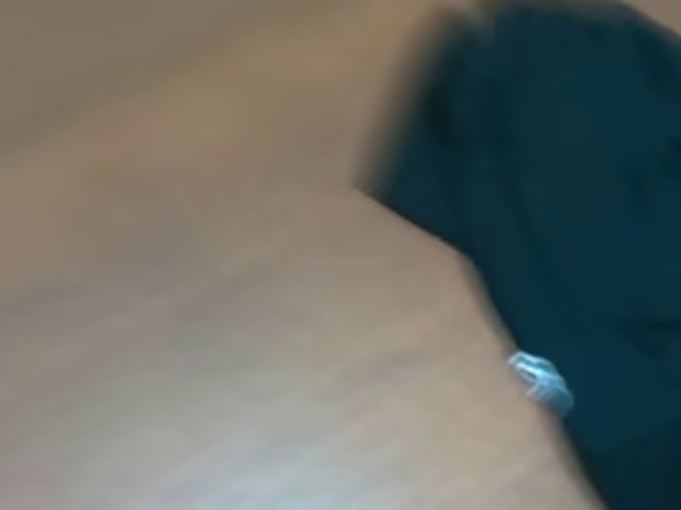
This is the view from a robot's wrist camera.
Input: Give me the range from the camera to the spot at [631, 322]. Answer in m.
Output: 0.424 metres.
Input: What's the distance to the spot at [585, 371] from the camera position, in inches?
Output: 16.5 inches.
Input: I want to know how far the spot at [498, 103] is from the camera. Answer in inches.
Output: 19.5 inches.
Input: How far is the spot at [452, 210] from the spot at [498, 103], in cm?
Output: 7.3 centimetres.
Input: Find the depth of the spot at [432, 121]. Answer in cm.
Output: 50.7 centimetres.
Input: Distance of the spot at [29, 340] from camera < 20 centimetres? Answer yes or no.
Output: No.
